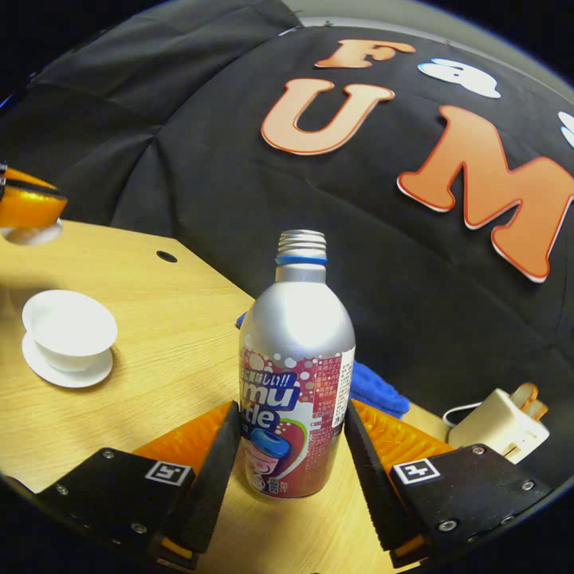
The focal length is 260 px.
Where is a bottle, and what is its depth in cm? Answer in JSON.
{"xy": [296, 344], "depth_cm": 10.3}
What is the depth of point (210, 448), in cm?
8.6
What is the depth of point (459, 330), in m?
0.366
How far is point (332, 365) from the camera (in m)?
0.106
